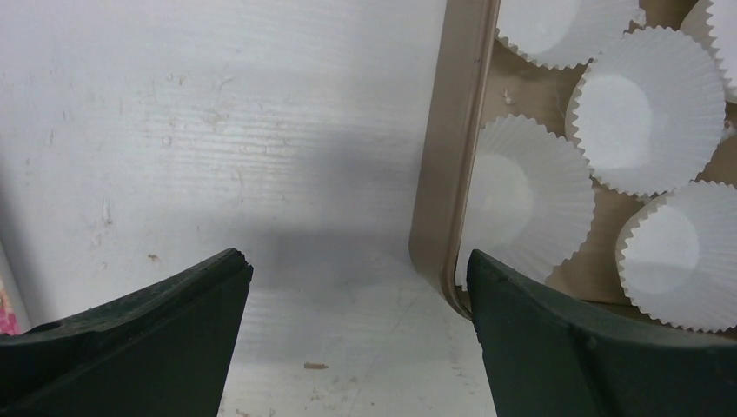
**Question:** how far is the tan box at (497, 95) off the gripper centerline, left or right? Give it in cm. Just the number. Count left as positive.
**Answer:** -7.0

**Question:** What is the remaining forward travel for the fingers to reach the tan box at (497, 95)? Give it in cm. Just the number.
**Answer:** 8.3

